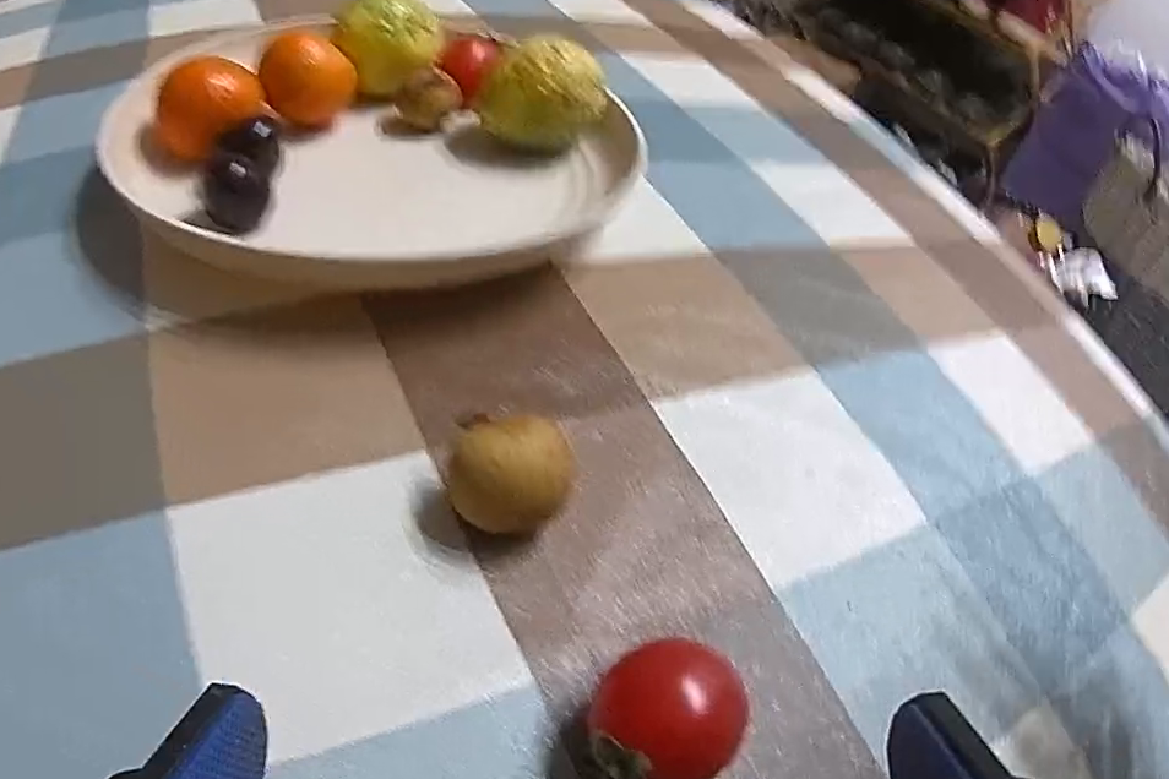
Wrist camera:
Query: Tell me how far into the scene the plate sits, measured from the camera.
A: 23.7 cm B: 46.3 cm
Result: A: 23.7 cm
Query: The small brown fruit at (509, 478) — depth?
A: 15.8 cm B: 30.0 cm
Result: A: 15.8 cm
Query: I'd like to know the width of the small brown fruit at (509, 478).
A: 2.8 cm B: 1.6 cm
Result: A: 2.8 cm
